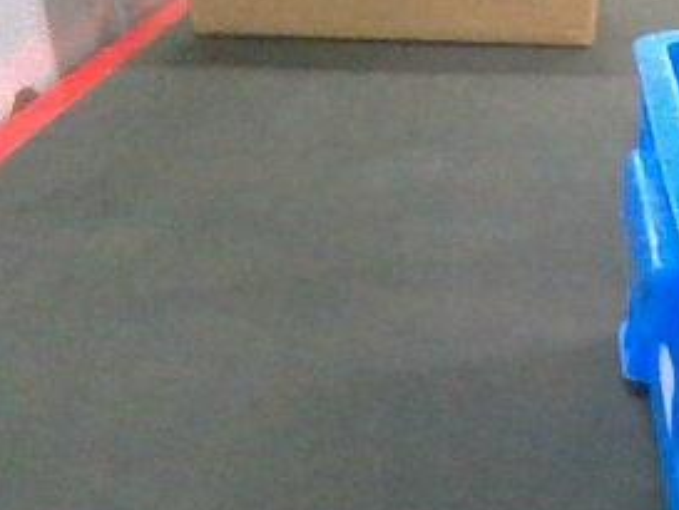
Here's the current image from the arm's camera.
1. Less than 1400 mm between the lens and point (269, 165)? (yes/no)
Yes.
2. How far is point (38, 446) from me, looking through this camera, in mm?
Maybe 515 mm.
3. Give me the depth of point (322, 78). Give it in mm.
Its depth is about 1051 mm.
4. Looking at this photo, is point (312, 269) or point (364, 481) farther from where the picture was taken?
It's point (312, 269).
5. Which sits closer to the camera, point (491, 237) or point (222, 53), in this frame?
It looks like point (491, 237) is nearer.
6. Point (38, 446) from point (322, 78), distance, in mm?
My estimate is 612 mm.
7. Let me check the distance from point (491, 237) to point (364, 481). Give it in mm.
They're about 278 mm apart.
